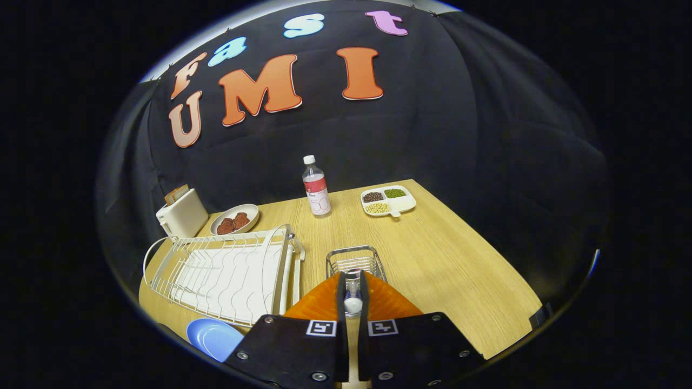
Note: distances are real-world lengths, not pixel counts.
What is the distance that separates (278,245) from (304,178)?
0.20 meters

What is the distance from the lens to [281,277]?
0.23 m

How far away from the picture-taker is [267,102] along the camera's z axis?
500 mm

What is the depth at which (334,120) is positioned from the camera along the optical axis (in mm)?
574

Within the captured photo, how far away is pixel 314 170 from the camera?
0.43 meters

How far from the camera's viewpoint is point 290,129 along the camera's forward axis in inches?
22.50

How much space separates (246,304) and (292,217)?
328 mm

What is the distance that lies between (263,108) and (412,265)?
71.8 cm

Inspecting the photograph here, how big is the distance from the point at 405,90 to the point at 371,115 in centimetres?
19.1

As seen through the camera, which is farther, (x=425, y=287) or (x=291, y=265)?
(x=291, y=265)

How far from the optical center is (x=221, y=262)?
1.049 feet

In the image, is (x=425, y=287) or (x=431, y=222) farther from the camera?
(x=431, y=222)

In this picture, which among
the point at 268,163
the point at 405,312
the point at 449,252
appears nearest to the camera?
the point at 405,312

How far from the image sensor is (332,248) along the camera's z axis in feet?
1.19

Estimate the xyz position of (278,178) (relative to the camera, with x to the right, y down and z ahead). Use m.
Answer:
(-0.286, -0.109, 0.659)

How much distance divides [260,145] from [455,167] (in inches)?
31.13

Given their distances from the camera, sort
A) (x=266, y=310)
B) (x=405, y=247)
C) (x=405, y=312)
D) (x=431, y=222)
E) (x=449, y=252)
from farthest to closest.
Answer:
(x=431, y=222) > (x=405, y=247) > (x=449, y=252) > (x=266, y=310) > (x=405, y=312)

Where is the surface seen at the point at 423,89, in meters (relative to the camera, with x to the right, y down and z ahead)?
(0.286, -0.511, 0.519)

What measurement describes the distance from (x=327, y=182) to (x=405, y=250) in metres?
0.46

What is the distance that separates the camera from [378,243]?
0.36 metres

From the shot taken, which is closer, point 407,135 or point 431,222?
point 431,222

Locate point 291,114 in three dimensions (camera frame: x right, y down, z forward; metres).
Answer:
(-0.213, -0.360, 0.542)

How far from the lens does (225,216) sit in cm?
52.1
